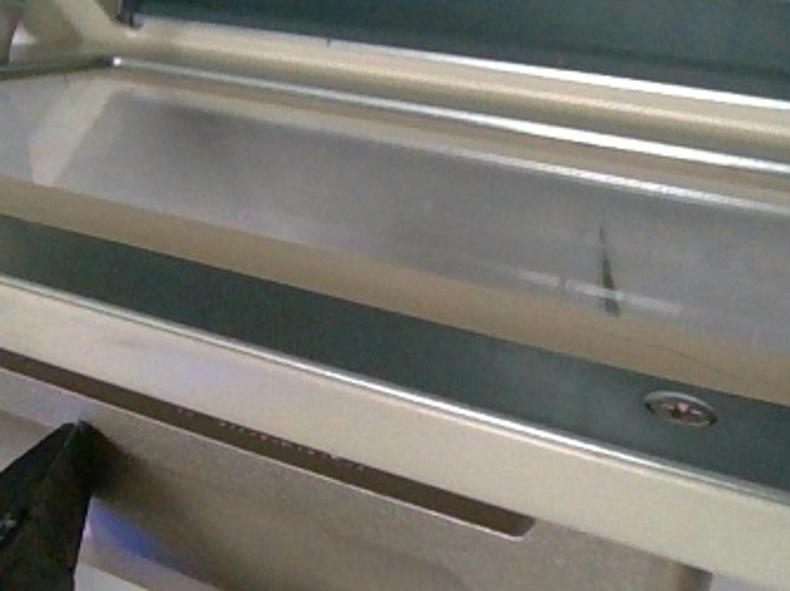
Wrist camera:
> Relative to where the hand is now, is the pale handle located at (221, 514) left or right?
left
